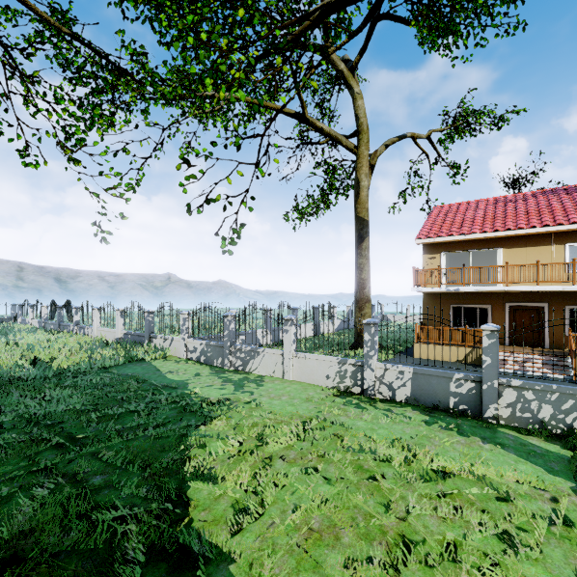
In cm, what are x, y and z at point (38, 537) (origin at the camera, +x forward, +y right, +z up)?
(378, -308, -307)

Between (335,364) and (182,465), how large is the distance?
20.5 feet

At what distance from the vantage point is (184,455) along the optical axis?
575cm

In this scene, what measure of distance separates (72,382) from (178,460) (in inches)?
292

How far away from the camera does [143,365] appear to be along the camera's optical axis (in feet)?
44.6

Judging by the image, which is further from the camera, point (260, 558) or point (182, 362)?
point (182, 362)

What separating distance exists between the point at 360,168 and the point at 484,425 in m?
15.3

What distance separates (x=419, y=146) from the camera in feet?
74.4

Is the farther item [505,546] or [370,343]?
[370,343]

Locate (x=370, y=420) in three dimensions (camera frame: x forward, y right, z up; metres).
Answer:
(7.39, 1.99, -3.21)

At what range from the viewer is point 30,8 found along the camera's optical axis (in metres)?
9.15

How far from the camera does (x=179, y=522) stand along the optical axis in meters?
3.82

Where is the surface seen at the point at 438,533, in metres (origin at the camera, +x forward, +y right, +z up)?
(3.80, 1.91, -3.11)

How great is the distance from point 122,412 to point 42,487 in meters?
3.20

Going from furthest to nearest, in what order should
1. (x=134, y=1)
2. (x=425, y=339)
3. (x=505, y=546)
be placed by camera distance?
(x=425, y=339) > (x=134, y=1) > (x=505, y=546)

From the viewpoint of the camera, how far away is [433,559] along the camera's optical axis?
3.41m

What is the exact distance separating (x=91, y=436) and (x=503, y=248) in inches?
748

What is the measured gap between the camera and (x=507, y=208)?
17.8 m

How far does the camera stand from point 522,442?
248 inches

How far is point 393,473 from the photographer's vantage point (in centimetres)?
495

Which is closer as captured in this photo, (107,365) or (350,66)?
(107,365)

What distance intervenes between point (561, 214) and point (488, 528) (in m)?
17.1

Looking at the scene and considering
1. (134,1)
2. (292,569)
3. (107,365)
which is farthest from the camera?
(107,365)
